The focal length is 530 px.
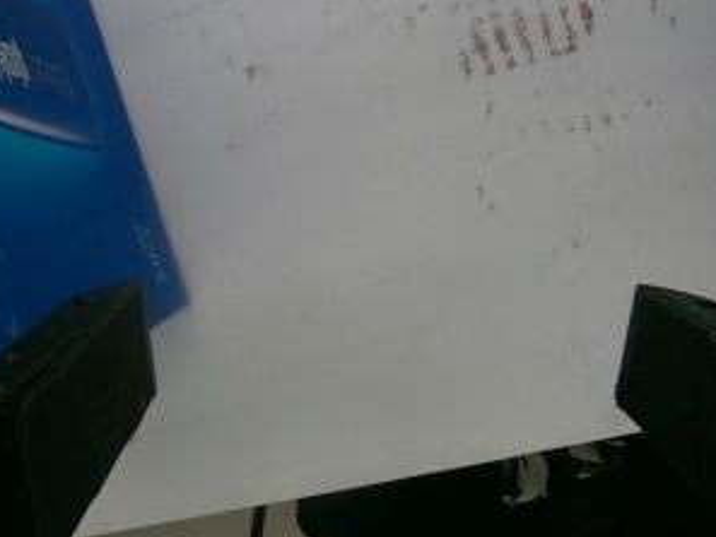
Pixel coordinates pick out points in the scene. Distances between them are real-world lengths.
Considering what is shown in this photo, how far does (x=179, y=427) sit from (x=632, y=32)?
34.5cm

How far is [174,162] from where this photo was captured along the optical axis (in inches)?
11.71

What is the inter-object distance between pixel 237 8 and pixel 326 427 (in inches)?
9.80

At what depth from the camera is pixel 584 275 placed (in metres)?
0.304

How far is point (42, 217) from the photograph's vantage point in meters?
0.191

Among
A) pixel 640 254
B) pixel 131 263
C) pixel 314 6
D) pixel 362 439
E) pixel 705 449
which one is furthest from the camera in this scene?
pixel 362 439

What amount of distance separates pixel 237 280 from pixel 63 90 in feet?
0.439

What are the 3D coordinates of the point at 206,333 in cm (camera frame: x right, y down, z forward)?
(-9.3, 4.0, 31.5)

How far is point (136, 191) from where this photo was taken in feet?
0.907

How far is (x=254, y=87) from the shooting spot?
28.9 cm

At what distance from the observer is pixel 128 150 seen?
0.921 ft

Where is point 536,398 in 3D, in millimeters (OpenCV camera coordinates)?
(106, 78, 318)

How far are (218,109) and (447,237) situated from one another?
14.9cm

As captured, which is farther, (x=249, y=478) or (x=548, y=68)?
(x=249, y=478)

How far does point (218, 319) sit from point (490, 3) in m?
0.233

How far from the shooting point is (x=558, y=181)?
11.63 inches

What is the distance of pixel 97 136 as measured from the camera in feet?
0.822

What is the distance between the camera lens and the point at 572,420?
0.320 m

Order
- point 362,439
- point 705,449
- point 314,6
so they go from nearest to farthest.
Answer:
1. point 705,449
2. point 314,6
3. point 362,439

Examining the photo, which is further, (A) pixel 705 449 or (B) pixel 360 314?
(B) pixel 360 314

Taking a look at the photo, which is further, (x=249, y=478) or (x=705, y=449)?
(x=249, y=478)

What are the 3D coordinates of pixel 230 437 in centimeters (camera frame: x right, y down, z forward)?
(-8.1, 10.7, 32.6)

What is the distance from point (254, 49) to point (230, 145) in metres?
0.054
